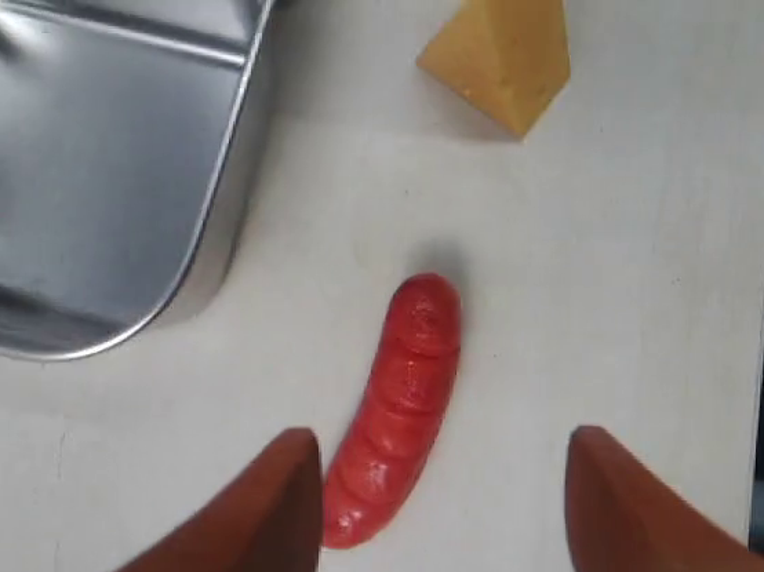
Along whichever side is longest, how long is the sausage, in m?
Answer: 0.093
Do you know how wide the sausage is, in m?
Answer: 0.027
